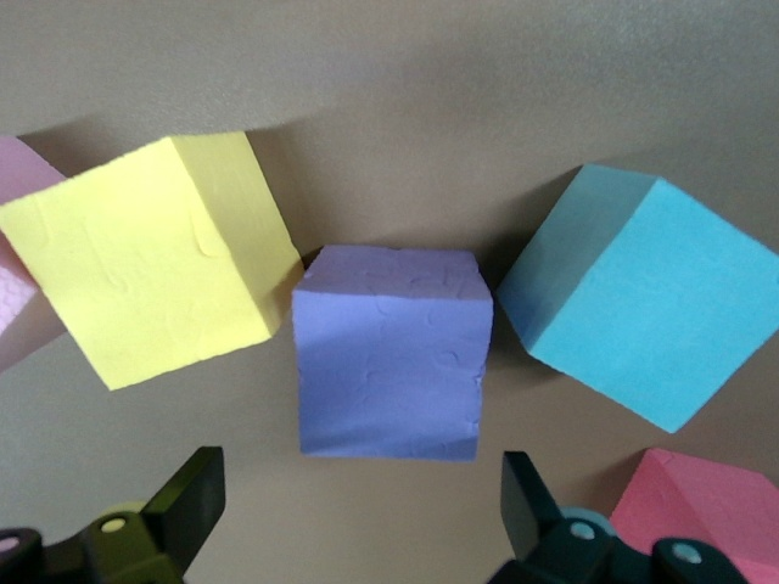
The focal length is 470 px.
> Find the true width of the purple block located at 393,325. (Unit: millimeters) No need to be exact.
Roughly 58 mm
> From the purple block located at 393,325, how far is the pink block located at 679,495 (millimeters)? No need to be exact.
Roughly 156 mm
> Which one is closer to the lens, the pink block located at 679,495 or the purple block located at 393,325, in this image?
The purple block
